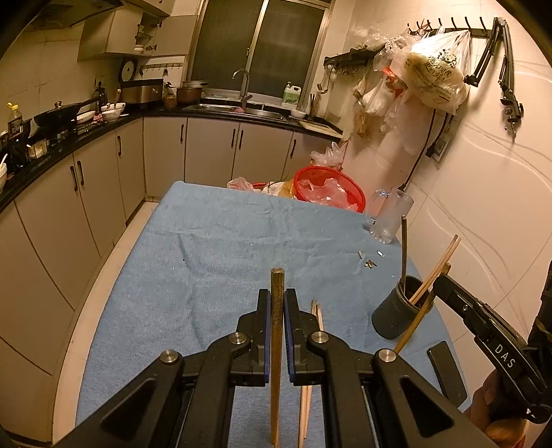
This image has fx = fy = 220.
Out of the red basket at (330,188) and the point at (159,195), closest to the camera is the red basket at (330,188).
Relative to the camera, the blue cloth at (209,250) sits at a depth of 41 centimeters.
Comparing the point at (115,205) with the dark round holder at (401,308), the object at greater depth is the point at (115,205).
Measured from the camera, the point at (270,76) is 171 centimeters away.
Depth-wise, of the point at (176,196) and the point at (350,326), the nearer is the point at (350,326).
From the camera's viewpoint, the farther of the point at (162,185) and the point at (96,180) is the point at (162,185).
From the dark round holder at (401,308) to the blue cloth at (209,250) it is 37 centimeters.
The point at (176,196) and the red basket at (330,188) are 56 centimeters apart.
